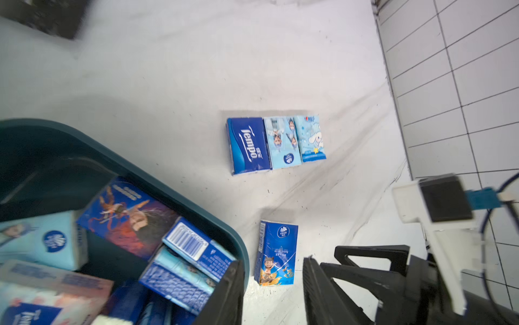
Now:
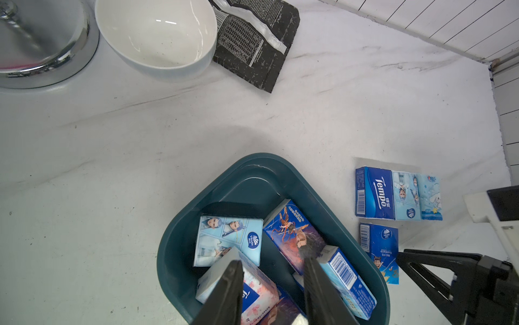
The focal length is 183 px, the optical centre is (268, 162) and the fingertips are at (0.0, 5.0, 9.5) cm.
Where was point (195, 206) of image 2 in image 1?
out of view
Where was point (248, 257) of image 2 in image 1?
[49, 264]
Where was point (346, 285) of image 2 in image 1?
[192, 256]
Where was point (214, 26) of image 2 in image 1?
out of view
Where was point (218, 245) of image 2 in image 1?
out of view
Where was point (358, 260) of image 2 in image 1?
[210, 224]
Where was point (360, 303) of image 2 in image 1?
[212, 270]
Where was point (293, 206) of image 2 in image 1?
[121, 183]
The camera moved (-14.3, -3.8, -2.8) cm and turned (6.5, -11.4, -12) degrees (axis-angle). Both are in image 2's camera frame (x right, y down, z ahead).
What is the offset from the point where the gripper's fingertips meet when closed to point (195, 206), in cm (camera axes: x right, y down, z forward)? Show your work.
Match in image 1: out of view, so can't triangulate
Depth by eye ≈ 17.5 cm
Right of the camera ≈ -7.0 cm
Down from the camera ≈ 3.9 cm
Offset = (right, down, depth) - fingertips = (-7.0, 3.9, 17.5) - (0.0, 5.0, 9.5) = (-7.0, -1.1, 8.0) cm
Between the fingers? no
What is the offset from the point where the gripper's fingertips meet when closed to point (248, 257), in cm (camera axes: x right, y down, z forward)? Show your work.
Match in image 1: (49, 264)
Lens distortion: small
Corrected for the turn = (49, 264) rotated by (-6.5, 11.4, 12) degrees = (99, 231)
Shift in x = 99 - 248 = -149 px
Pixels from centre = 99 - 268 = -169 px
Depth = (focal length · move right - pixels from centre · move ahead) / shift = (183 · (-14.3) - (-169) · (-2.8)) / (-149) = (-2616.9 - 473.2) / (-149) = -3090.1 / (-149) = 20.7 cm
Right of the camera ≈ -2.2 cm
Down from the camera ≈ 10.1 cm
Offset = (right, down, depth) - fingertips = (-2.2, 10.1, 20.7) - (0.0, 5.0, 9.5) = (-2.2, 5.1, 11.2) cm
Between the fingers? no
